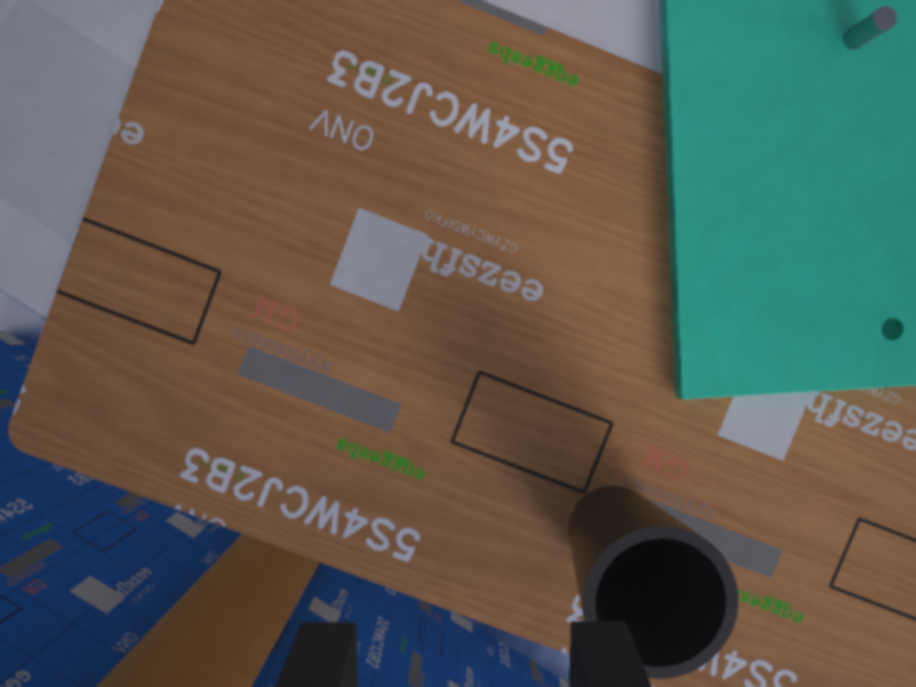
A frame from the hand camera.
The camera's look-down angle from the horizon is 87°.
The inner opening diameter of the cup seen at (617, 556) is 4.2 centimetres.
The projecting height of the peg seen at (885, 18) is 2.0 centimetres.
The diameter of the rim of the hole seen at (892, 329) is 0.9 centimetres.
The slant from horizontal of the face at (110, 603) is 90°.
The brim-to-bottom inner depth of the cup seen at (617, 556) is 6.5 centimetres.
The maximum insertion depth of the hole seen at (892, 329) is 0.6 centimetres.
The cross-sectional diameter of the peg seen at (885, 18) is 0.9 centimetres.
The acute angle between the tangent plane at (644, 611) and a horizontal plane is 85°.
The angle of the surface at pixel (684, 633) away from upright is 4°.
